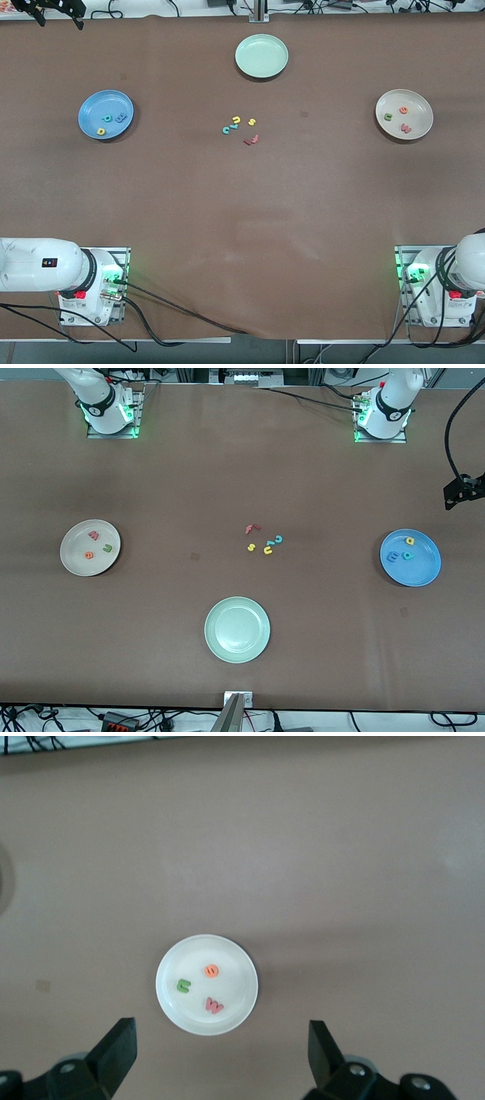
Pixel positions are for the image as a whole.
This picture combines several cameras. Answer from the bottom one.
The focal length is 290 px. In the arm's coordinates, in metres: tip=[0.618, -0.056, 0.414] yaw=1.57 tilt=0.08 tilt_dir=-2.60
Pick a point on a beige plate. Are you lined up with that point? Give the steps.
Beige plate: pixel (231, 961)
Where the gripper would land: (245, 939)
Error right in the image: about -0.027 m
Error up in the image: about -0.044 m
Image right, in the arm's axes = (cos(yaw), sin(yaw)) = (cos(1.57), sin(1.57)) = (0.001, 1.000)
Image up, in the arm's axes = (-sin(yaw), cos(yaw)) = (-1.000, 0.001)
Move = error right * image right + error up * image up = -0.027 * (0.001, 1.000) + (-0.044) * (-1.000, 0.001) = (0.044, -0.027) m
Target = tip + move = (0.618, -0.056) + (0.044, -0.027) = (0.662, -0.083) m
Length of the move = sqrt(0.044^2 + (-0.027)^2) = 0.052 m
Lined up (within 0.02 m)? 0.052 >= 0.02, so no
